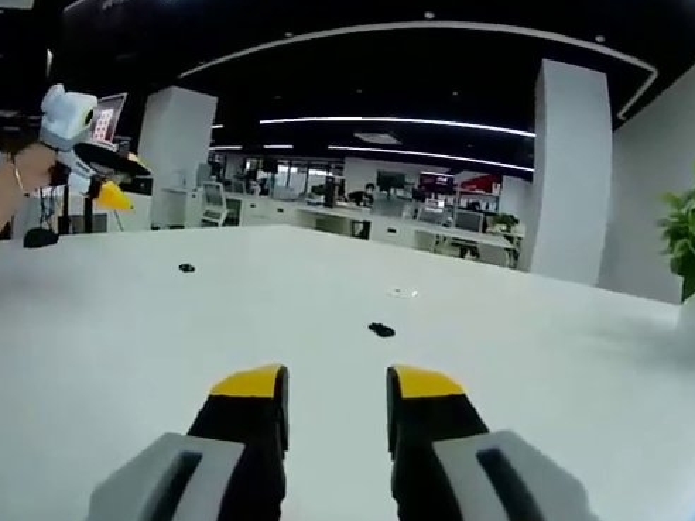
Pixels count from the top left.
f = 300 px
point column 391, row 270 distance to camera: 687 millimeters
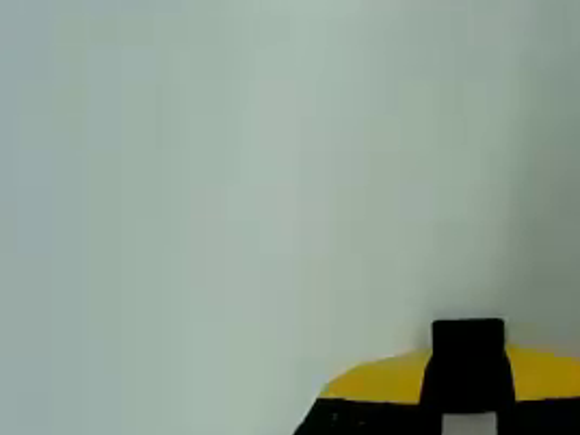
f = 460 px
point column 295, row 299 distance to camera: 137 millimeters
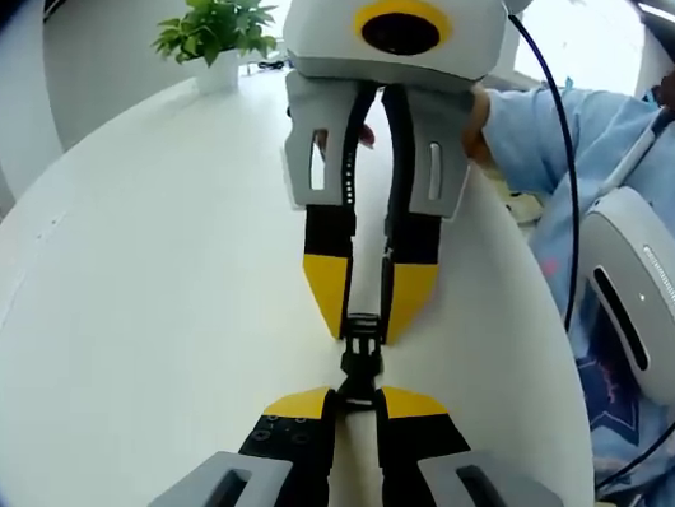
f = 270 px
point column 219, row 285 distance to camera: 170 millimeters
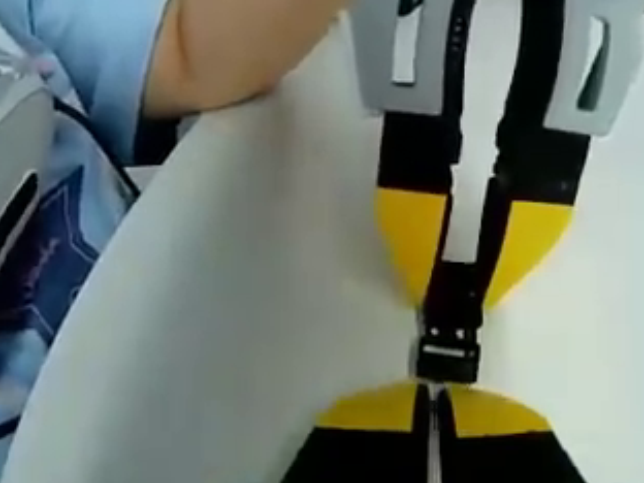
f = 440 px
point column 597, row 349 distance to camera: 134 millimeters
